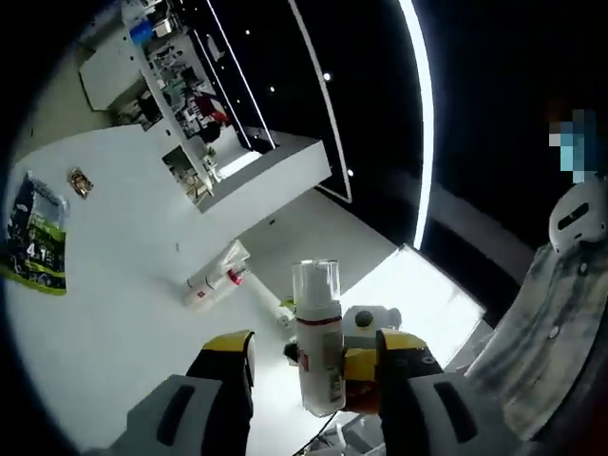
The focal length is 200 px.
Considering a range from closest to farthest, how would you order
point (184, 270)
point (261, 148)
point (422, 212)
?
point (184, 270) → point (422, 212) → point (261, 148)

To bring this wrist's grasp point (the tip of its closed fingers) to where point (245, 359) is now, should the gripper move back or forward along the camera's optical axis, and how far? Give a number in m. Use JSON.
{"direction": "back", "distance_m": 0.048}

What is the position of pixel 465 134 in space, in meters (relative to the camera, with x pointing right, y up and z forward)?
(1.464, 1.019, 1.308)

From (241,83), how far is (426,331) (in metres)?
6.452

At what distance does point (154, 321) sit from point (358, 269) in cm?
285.3

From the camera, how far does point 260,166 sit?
2.806 metres

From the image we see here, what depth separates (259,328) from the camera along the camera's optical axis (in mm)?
741

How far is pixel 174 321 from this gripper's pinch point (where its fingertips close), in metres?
0.313

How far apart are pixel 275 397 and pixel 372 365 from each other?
461mm

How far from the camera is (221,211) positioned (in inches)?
103.97

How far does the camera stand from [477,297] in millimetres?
2194

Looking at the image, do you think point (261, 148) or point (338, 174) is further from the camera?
point (261, 148)

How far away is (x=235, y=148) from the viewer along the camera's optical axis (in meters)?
5.440

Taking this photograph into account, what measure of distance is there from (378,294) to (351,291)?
1.250 ft

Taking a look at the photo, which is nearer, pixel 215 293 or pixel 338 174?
pixel 215 293

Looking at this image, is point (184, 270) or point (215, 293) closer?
point (215, 293)

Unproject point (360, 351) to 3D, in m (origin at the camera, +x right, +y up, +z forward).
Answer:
(0.031, -0.073, 0.115)

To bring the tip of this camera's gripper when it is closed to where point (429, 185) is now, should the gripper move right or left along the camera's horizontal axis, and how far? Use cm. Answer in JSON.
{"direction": "right", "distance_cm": 117.1}

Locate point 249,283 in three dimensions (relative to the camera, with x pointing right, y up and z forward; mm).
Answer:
(-378, -257, 1140)

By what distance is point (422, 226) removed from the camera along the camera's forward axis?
2.154 meters

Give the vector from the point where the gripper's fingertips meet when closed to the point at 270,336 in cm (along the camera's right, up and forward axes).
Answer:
(-17.9, -36.2, 65.5)

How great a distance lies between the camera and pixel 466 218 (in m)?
1.860

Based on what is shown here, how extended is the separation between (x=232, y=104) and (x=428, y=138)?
581.1 centimetres

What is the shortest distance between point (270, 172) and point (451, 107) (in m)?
2.440

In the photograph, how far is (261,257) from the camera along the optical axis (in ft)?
11.098

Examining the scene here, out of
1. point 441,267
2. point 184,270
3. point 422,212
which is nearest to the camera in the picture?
point 184,270

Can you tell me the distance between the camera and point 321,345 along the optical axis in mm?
105
